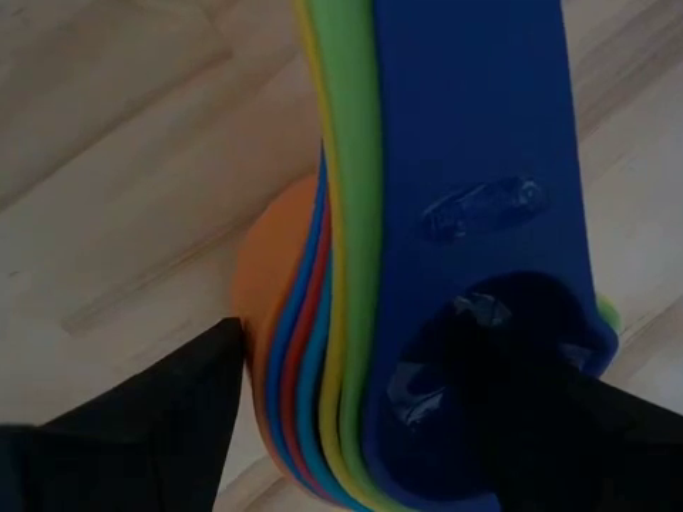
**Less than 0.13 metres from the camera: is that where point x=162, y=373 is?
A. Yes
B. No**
A

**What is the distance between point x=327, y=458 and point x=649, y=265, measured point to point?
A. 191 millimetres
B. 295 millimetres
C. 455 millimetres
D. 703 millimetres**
A

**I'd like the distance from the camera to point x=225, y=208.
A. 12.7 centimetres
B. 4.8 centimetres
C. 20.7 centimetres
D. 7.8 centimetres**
A

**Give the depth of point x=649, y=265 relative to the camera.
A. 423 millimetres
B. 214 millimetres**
B

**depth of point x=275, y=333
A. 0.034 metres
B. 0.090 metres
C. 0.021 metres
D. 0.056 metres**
B

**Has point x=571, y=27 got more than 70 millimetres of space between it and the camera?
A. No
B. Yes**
B

